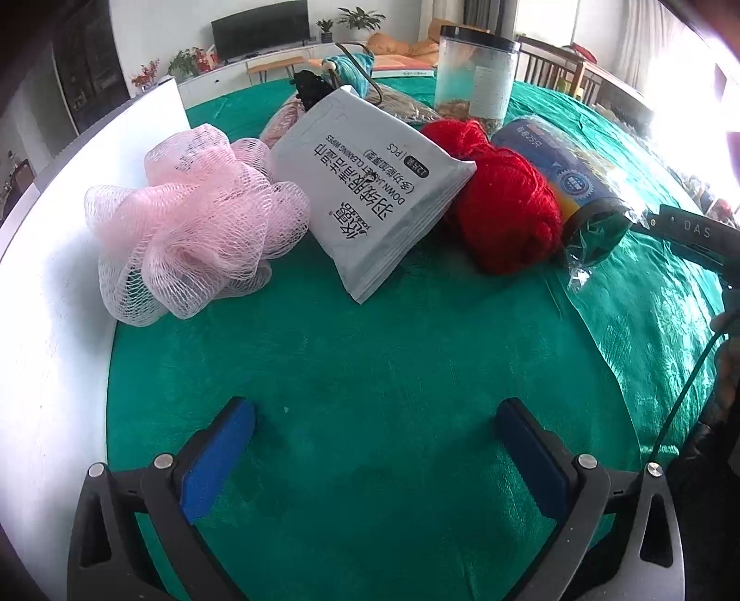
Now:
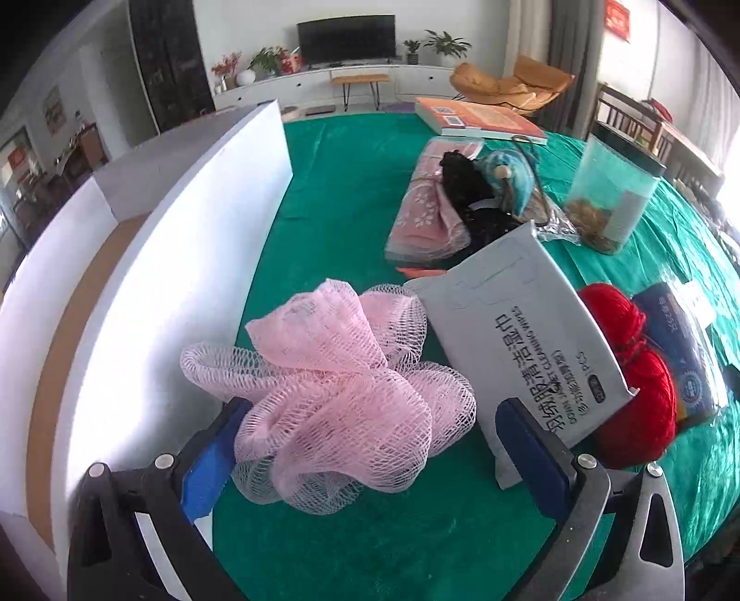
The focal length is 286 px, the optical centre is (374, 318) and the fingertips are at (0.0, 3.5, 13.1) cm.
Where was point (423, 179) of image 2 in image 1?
[289, 103]
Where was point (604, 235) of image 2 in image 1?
[469, 115]
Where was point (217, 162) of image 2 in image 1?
[121, 119]
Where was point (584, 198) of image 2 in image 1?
[456, 98]
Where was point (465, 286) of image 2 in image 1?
[294, 138]
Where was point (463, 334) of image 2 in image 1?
[293, 171]
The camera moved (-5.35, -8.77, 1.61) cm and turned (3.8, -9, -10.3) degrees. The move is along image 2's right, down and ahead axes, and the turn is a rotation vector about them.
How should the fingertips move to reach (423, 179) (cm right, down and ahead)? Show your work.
In image 1: (289, 103)
Lens distortion: too large to triangulate
Depth ≈ 22.1 cm
Right of the camera ≈ 4.2 cm
Down from the camera ≈ -11.9 cm
Offset = (right, down, depth) - fingertips = (4.2, -11.9, 22.1) - (0.0, 3.5, 13.1) = (4.2, -15.4, 9.0) cm
Between the fingers? no
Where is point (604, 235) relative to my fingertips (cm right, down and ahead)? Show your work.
In image 1: (469, 115)
Lens distortion: too large to triangulate
Depth ≈ 19.5 cm
Right of the camera ≈ 21.6 cm
Down from the camera ≈ -7.8 cm
Offset = (right, down, depth) - fingertips = (21.6, -7.8, 19.5) - (0.0, 3.5, 13.1) = (21.6, -11.3, 6.4) cm
Between the fingers? no
